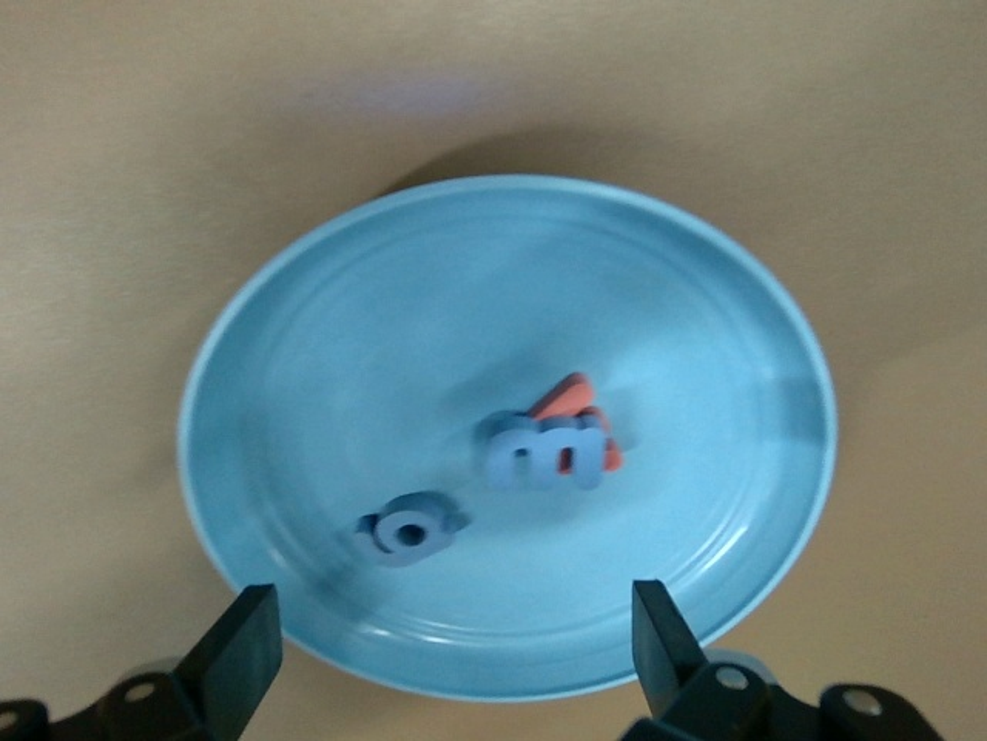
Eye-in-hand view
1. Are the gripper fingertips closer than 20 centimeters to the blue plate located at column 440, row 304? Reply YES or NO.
YES
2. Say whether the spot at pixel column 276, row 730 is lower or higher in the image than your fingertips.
lower
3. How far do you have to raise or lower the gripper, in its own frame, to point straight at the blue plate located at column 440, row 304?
up: 7.8 centimeters
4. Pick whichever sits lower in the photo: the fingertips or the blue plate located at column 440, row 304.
the fingertips
